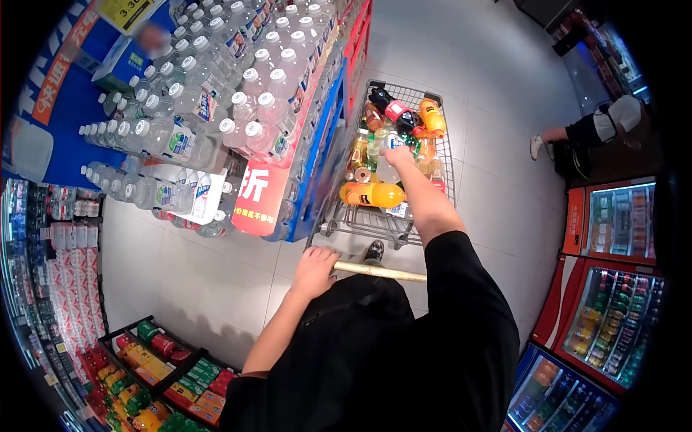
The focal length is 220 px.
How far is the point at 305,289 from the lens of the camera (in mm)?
512

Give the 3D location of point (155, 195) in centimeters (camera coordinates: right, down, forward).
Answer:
(-41.1, -5.8, 38.5)

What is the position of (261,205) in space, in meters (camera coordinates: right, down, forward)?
(-0.189, -0.040, 0.562)

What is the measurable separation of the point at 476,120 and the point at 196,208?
2010 millimetres

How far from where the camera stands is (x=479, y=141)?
4.793ft

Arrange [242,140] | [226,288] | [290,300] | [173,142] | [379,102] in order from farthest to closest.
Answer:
[226,288] > [379,102] > [290,300] > [242,140] > [173,142]

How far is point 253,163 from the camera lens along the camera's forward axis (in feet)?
1.85

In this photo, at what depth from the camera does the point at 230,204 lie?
59.5 cm

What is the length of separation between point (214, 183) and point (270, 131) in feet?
0.81

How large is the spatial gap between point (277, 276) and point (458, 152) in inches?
66.80

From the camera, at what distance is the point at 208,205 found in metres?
0.54

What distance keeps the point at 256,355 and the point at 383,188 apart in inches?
24.58

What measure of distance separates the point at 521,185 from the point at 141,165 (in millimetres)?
2616

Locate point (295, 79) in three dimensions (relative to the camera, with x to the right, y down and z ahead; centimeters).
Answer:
(-8.6, -31.7, 41.9)

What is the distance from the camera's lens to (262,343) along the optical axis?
16.68 inches

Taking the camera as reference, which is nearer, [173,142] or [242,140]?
[173,142]

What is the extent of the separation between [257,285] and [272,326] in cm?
115.7

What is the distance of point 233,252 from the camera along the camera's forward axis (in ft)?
4.84

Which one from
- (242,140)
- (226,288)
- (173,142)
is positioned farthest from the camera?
(226,288)

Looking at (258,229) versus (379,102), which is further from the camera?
(379,102)

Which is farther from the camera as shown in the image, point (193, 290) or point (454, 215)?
point (193, 290)

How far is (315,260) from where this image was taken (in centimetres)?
56.7

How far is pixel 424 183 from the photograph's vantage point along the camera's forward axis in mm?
474
